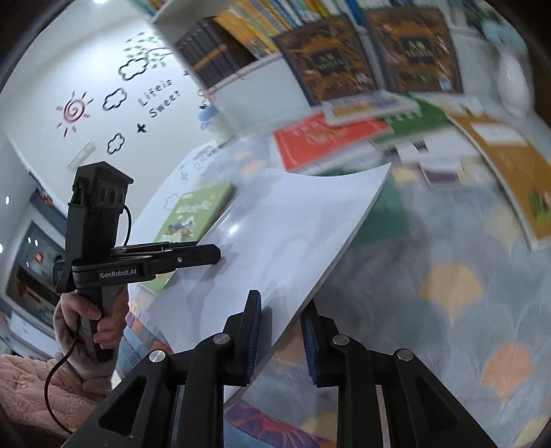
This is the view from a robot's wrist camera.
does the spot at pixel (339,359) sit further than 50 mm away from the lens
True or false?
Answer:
true
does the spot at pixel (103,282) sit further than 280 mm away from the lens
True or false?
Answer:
false
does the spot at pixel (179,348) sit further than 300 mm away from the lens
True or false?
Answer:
false
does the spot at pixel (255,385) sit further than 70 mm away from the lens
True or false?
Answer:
true
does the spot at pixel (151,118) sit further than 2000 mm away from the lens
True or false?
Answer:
false
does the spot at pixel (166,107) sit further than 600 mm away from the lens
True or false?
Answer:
true
